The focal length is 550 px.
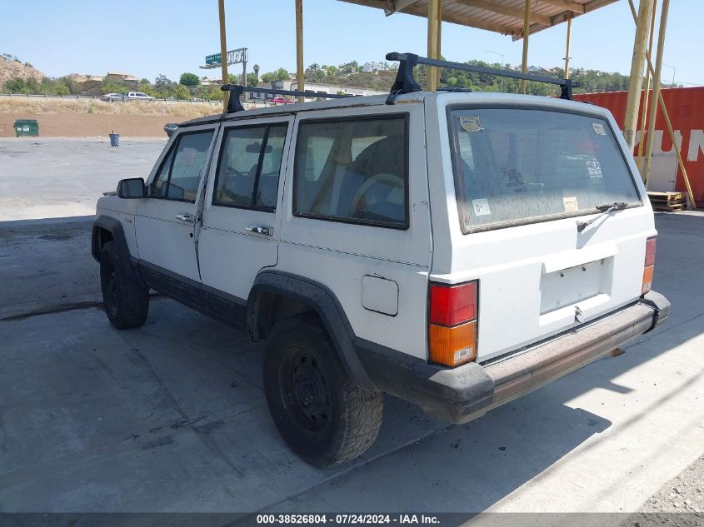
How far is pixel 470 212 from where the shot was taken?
2.33 metres

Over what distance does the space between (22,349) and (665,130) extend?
13750 mm

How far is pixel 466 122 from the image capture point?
96.9 inches

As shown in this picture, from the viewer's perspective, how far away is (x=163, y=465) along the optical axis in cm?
299

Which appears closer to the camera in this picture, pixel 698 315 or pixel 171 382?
pixel 171 382

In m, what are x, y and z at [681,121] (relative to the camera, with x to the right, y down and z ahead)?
(7.64, -3.28, 12.66)

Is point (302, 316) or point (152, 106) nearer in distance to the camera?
point (302, 316)

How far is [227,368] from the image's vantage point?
14.0 feet

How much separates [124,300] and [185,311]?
0.87 meters

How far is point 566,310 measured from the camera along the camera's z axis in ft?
8.98

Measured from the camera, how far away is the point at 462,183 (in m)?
2.34

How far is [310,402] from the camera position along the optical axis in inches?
117

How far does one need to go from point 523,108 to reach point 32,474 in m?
3.20

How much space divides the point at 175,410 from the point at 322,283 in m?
1.59

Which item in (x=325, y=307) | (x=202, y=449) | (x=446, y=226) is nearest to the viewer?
(x=446, y=226)

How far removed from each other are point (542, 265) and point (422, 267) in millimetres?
648

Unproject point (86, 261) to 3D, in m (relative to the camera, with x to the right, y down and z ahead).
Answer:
(-3.63, -0.02, 7.46)

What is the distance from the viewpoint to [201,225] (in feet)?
12.2

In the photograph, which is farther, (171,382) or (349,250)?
(171,382)

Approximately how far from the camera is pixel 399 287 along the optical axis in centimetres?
237

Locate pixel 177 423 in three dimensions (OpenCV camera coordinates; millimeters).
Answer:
(-1091, 1002, 3426)

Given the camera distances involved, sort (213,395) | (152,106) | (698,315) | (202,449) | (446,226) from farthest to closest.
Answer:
(152,106) → (698,315) → (213,395) → (202,449) → (446,226)

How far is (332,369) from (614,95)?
13.8 metres
